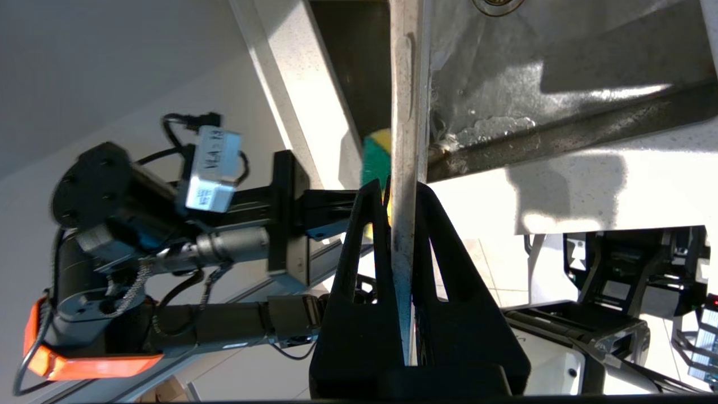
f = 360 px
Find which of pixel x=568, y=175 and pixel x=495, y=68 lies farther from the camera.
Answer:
pixel x=495, y=68
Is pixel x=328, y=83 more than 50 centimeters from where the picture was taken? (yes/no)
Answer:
yes
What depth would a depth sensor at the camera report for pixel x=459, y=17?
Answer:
roughly 70.4 centimeters
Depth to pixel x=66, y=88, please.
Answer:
roughly 68.3 centimeters
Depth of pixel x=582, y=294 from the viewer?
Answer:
roughly 99.2 centimeters
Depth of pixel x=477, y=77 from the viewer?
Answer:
roughly 71.3 centimeters
